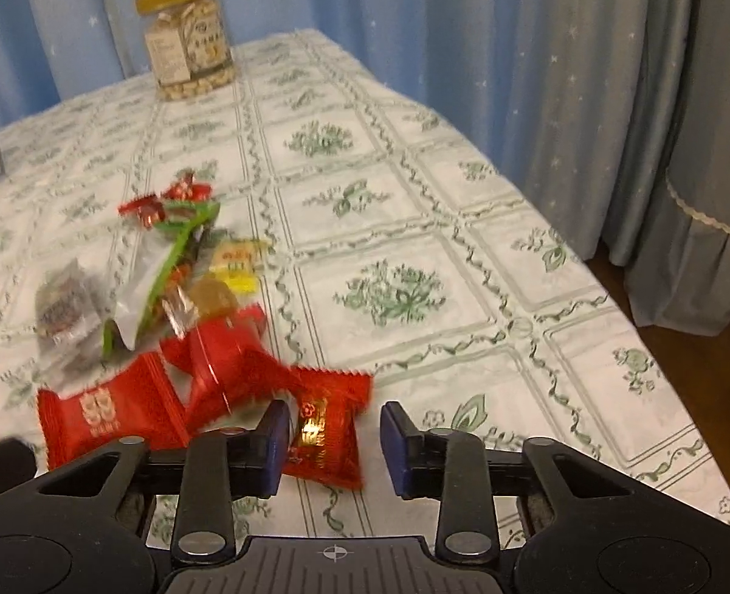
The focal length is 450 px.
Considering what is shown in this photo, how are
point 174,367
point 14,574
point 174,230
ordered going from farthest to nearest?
1. point 174,230
2. point 174,367
3. point 14,574

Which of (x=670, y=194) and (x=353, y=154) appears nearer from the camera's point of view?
(x=353, y=154)

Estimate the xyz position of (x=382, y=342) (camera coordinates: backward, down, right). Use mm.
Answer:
(-205, 20, 8)

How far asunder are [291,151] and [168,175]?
102mm

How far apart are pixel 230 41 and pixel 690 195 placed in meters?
1.067

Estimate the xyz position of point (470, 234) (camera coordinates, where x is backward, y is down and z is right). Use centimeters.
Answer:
(-25.4, -3.6, 6.0)

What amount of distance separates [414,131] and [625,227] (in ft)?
3.556

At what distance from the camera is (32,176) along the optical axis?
38.4 centimetres

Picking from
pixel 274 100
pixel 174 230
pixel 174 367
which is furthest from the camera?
pixel 274 100

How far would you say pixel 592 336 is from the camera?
19.4cm

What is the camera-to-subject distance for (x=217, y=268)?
235 mm

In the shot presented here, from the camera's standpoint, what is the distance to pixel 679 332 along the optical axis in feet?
3.654

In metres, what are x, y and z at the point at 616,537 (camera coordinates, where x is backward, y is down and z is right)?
(-0.054, 0.036, 0.038)

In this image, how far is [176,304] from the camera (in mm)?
205

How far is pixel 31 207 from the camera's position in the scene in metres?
0.332

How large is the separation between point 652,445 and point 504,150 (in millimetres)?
1025

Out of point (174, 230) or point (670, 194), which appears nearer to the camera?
point (174, 230)

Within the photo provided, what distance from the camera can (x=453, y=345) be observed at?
200mm

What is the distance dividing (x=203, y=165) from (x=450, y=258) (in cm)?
21.8

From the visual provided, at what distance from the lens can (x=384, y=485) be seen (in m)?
0.157

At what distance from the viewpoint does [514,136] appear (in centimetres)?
104.5

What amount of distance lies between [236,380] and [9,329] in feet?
0.647

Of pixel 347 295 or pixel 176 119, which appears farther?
pixel 176 119
